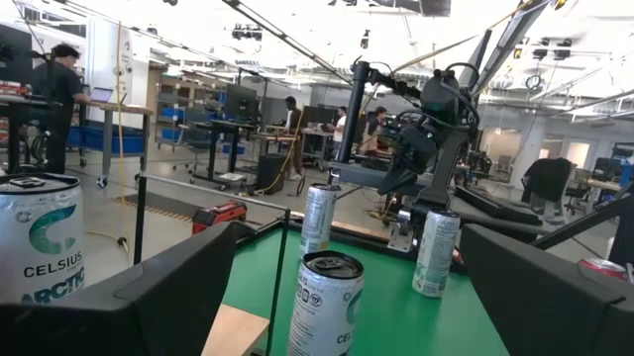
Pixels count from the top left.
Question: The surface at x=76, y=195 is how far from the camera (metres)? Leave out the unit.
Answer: 0.233

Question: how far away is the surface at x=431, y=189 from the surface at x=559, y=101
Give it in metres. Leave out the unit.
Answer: 5.189

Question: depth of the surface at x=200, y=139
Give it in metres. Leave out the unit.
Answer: 4.905

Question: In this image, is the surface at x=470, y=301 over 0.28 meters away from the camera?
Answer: yes

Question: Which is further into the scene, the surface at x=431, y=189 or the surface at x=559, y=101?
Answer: surface at x=559, y=101

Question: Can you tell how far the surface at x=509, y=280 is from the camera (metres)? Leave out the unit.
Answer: 0.084

